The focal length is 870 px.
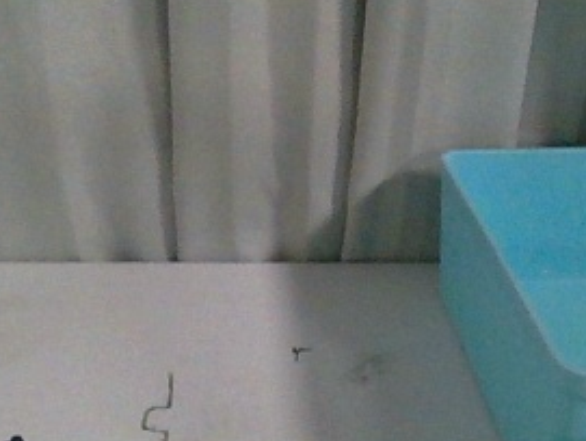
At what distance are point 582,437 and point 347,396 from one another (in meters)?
0.159

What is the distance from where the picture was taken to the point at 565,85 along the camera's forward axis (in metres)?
0.587

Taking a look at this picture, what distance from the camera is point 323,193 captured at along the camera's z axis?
608mm

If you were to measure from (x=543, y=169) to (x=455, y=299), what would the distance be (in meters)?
0.109

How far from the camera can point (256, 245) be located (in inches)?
24.88

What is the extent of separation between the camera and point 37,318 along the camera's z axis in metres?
0.569

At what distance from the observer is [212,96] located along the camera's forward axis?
1.842 ft

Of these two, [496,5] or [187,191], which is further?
[187,191]

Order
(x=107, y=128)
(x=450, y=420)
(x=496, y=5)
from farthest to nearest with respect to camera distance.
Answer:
(x=107, y=128) → (x=496, y=5) → (x=450, y=420)

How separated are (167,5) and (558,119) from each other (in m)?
0.274

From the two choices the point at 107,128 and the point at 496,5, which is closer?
the point at 496,5

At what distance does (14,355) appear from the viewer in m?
0.533

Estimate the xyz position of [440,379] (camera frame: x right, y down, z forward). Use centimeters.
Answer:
(8.9, 9.7, 52.2)

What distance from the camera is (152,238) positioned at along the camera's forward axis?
62.8 centimetres

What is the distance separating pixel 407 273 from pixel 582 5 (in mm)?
215

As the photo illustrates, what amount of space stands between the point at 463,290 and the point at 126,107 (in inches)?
9.76

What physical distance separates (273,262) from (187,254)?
0.064m

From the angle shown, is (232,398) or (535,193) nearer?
(232,398)

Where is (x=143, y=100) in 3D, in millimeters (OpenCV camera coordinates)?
(-98, -78, 572)

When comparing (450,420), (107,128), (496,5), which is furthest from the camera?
(107,128)

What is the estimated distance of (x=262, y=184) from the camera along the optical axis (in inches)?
23.75

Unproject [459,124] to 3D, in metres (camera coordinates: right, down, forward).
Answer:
(0.110, -0.063, 0.576)

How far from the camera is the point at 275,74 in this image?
22.01 inches
